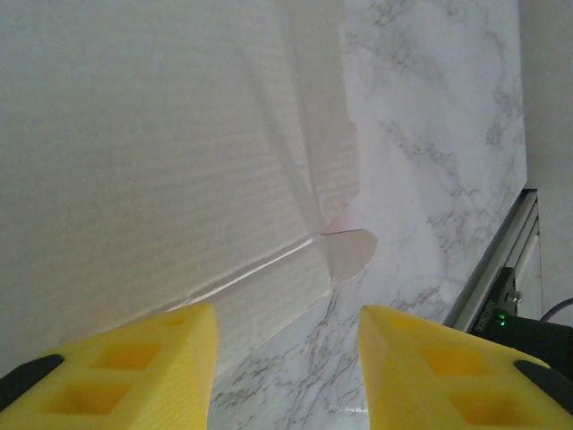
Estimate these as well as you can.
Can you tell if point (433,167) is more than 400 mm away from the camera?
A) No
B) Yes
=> A
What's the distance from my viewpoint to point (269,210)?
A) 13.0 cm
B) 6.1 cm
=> A
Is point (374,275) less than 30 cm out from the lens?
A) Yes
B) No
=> A
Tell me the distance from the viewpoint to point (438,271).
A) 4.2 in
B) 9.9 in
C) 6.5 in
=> B
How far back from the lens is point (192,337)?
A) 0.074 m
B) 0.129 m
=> A
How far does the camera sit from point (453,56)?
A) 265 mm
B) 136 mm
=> A
